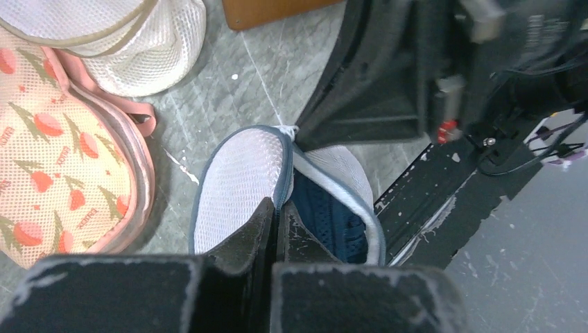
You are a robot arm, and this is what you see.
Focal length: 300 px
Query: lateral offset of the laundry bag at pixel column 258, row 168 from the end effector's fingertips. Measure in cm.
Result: 1.5cm left
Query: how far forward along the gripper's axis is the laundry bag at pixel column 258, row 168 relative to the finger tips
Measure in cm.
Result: Roughly 3.3cm
